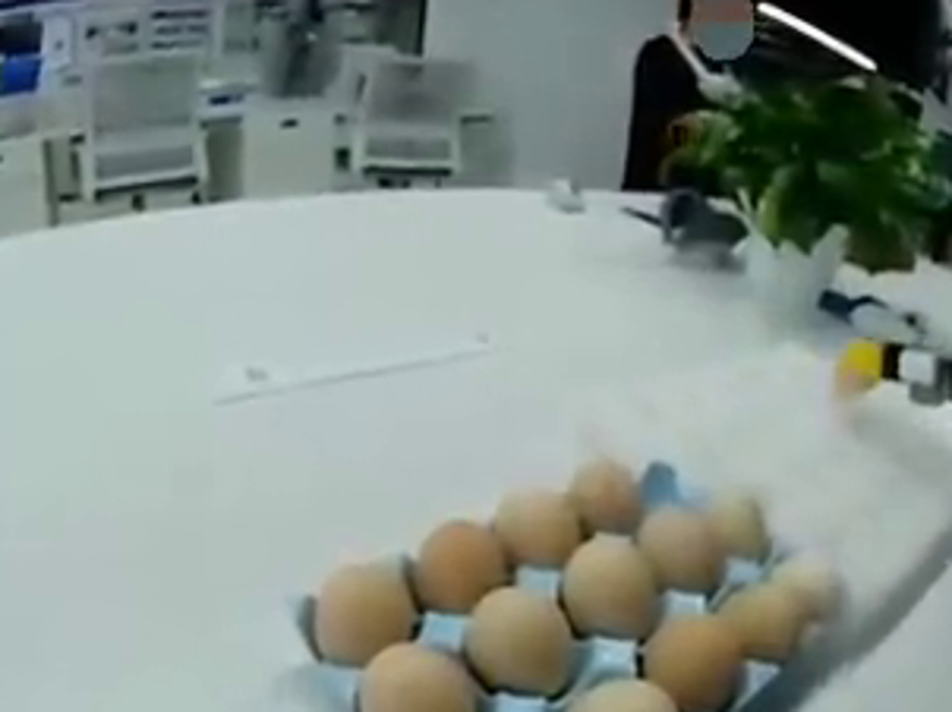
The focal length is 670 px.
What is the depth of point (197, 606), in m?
0.298
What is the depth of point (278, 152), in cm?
237.9
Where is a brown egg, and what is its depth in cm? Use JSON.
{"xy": [414, 704], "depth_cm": 21.4}
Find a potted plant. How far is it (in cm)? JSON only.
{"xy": [830, 178], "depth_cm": 64.0}
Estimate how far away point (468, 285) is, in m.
0.699
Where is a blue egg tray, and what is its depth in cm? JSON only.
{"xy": [603, 660], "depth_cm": 24.6}
